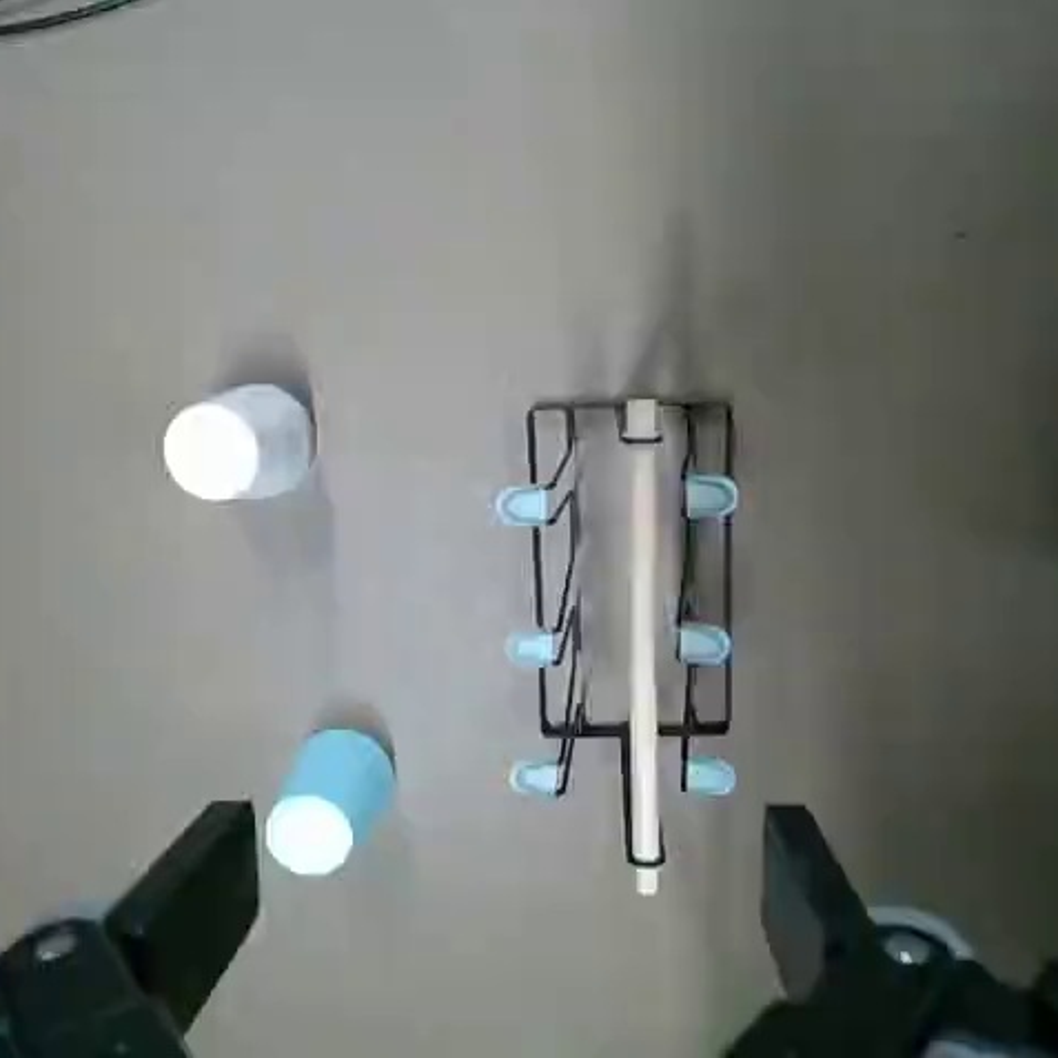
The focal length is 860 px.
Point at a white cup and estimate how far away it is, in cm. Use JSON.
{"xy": [238, 446], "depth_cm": 49.6}
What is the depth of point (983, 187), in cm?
53.6
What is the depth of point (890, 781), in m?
0.606
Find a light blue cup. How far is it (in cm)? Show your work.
Location: (338, 792)
Endpoints: (297, 873), (366, 734)
Span in pixels = sqrt((366 - 297)^2 + (873 - 734)^2) = 155 px
Physical span ≈ 10.4 cm
Distance = focal length * physical span / span in pixels = 860 * 10.4 / 155 = 57.7 cm
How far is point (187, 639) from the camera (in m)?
0.606
